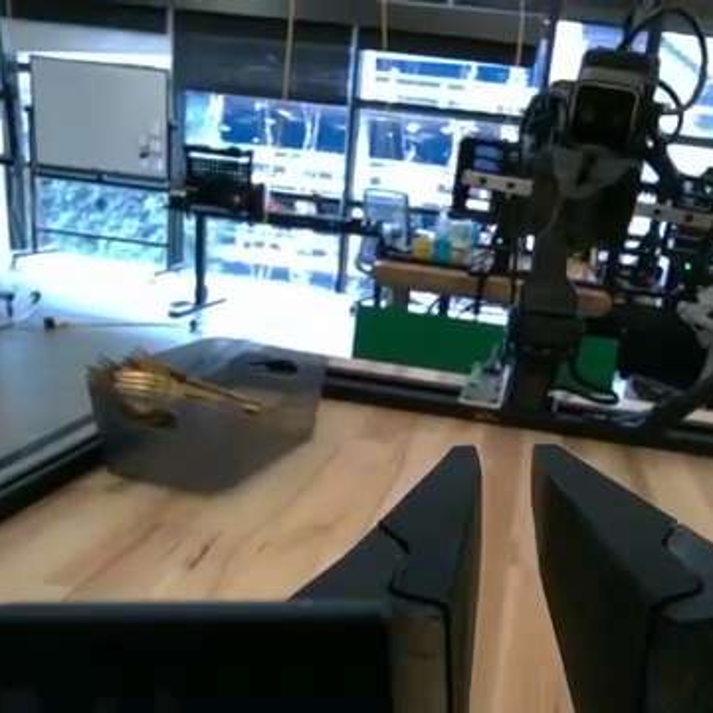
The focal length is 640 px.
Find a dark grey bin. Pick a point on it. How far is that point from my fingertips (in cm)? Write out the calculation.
Where the fingertips would meet: pixel (505, 474), depth ≈ 11.0 cm
Dark grey bin: pixel (199, 454), depth ≈ 52.8 cm
Forward = object depth - fingertip depth = 52.8 - 11.0 = 41.8 cm
Right of the fingertips ≈ -21.4 cm
Down from the fingertips ≈ 5.7 cm
Total distance = sqrt(forward^2 + right^2 + down^2) = sqrt(41.8^2 + (-21.4)^2 + 5.7^2) = 47.3 cm
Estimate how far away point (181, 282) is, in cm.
444.0
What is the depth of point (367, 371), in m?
0.854
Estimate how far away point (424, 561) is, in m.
0.066
